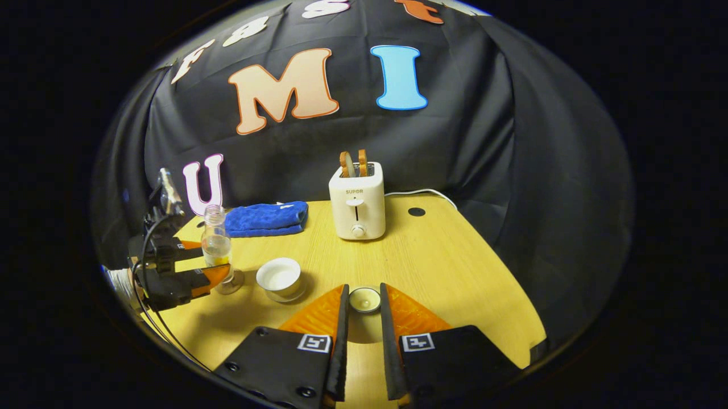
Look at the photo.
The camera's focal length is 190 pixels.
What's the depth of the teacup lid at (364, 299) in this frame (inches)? Roughly 5.1 in
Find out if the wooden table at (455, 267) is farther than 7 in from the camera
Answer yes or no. Yes
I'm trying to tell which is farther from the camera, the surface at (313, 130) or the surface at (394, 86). The surface at (313, 130)
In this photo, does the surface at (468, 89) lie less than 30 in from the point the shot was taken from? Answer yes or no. Yes
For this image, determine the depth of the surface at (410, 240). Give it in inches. Roughly 17.1 in
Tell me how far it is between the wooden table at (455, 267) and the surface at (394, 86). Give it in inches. Roughly 24.3 in
